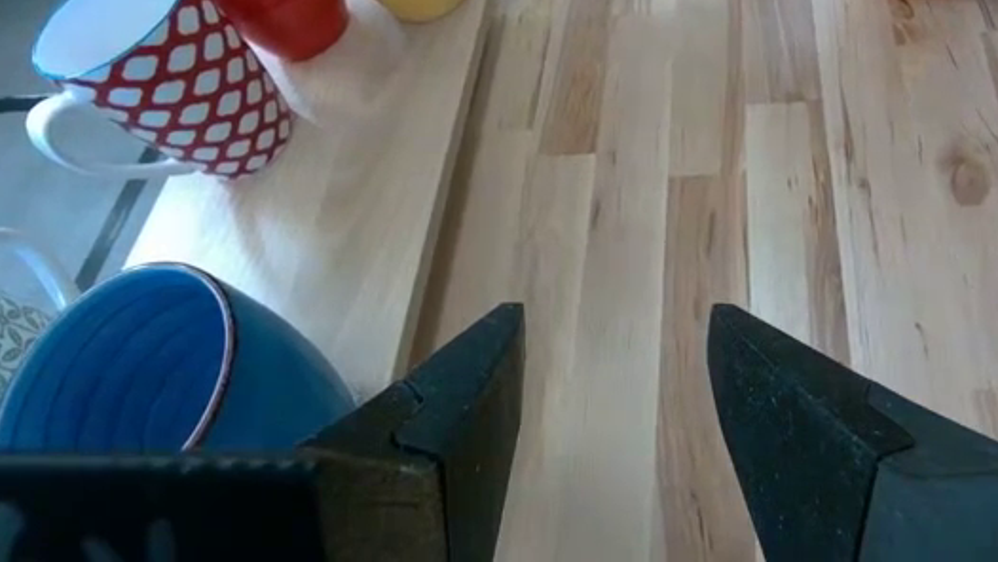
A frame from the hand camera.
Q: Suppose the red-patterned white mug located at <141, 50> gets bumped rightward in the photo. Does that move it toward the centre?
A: yes
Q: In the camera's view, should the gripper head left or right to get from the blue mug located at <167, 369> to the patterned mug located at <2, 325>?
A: left
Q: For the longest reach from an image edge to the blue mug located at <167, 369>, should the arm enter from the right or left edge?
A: right
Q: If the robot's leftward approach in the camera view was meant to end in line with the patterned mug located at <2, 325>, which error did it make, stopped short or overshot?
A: stopped short
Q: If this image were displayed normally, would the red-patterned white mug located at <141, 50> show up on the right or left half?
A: left
